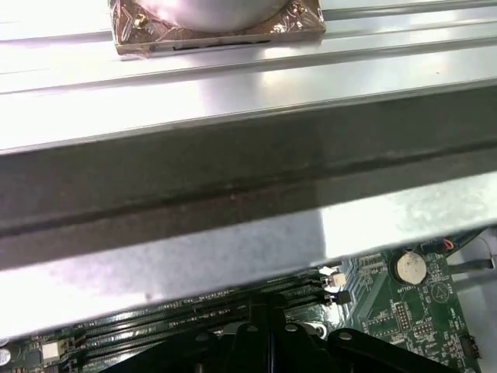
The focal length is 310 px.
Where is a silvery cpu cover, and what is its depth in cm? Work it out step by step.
Location: (145, 25)
Opposite edges: (112, 27), (324, 27)
Size in pixels = 324 - 112 = 212 px
Real size: about 15.7 cm
Depth = focal length * real size / size in pixels = 310 * 15.7 / 212 = 23.0 cm
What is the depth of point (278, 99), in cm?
23.0
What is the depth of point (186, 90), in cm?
22.2
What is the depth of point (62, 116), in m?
0.207
